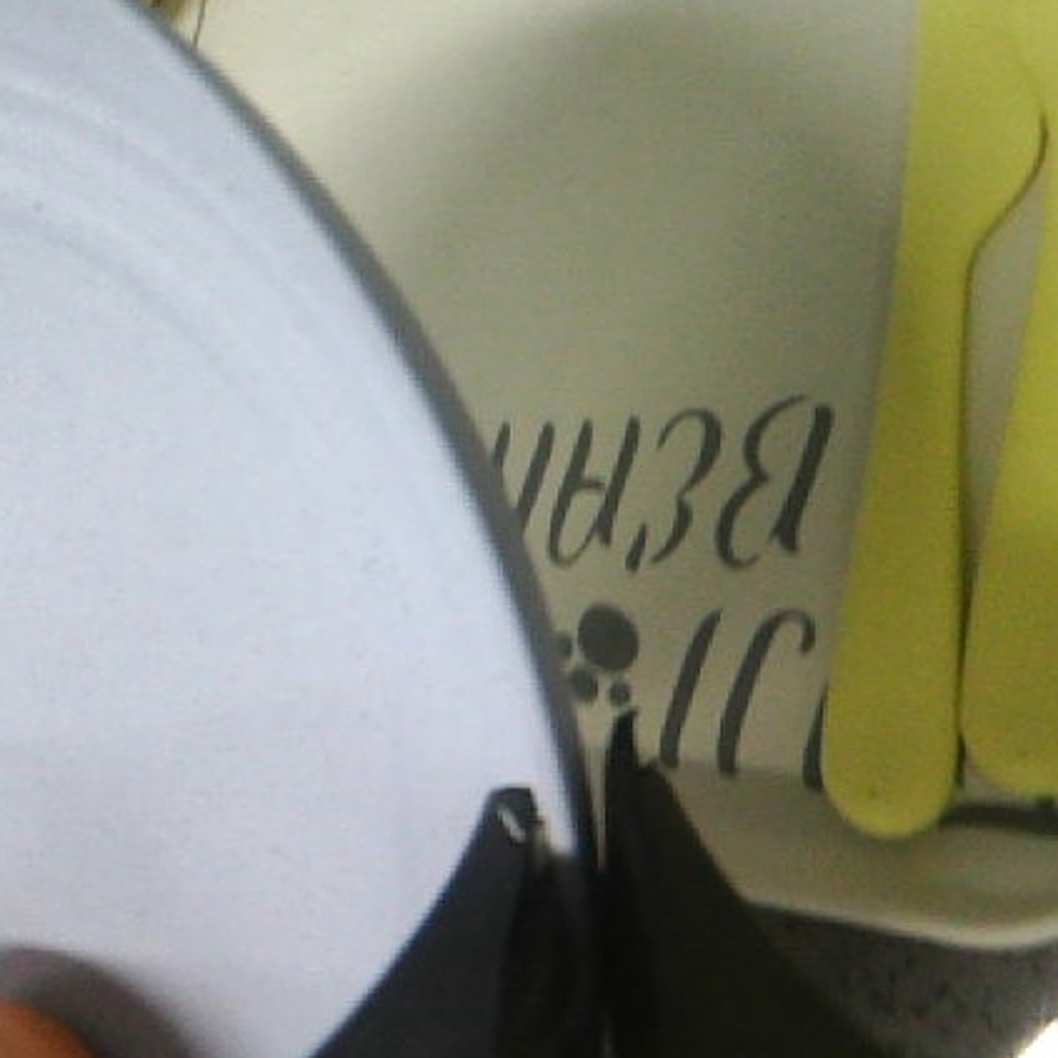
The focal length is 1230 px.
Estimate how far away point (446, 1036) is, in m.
0.074
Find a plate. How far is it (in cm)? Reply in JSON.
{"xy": [156, 681], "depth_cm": 14.6}
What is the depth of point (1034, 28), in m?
0.203
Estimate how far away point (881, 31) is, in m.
0.226
